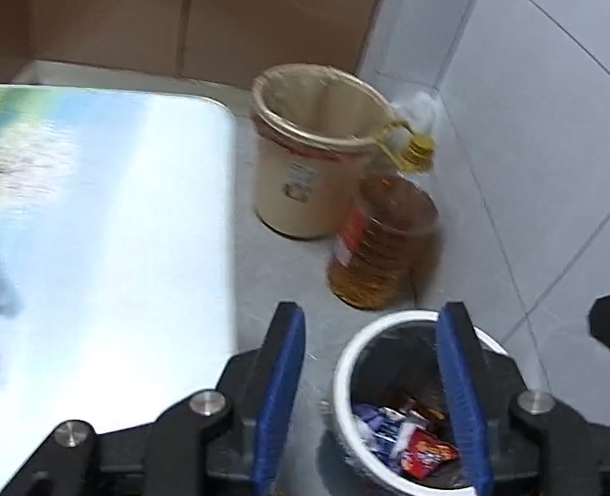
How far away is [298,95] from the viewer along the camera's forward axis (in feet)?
3.004

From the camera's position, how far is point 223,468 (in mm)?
73

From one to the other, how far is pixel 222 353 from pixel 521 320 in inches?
17.15

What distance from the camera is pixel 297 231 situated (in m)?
0.946

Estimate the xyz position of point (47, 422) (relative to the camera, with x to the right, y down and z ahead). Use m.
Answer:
(-0.147, 0.100, 0.220)

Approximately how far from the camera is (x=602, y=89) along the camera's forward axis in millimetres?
425

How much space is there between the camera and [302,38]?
1036 millimetres

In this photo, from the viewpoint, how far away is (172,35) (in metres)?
1.027

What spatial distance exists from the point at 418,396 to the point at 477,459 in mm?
599

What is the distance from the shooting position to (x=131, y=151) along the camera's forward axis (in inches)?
14.64

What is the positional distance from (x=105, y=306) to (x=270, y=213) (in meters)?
0.672

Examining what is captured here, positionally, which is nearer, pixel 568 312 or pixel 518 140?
pixel 568 312

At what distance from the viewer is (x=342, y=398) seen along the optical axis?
47.3 cm

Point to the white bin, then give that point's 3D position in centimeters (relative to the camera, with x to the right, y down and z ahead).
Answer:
[356,448], at (4.6, 20.4, 43.9)

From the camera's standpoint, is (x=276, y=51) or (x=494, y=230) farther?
(x=276, y=51)

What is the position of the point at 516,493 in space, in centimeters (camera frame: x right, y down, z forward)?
(3.4, 4.4, 6.6)

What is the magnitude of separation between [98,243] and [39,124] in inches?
6.28

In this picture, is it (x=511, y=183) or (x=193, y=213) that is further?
(x=511, y=183)
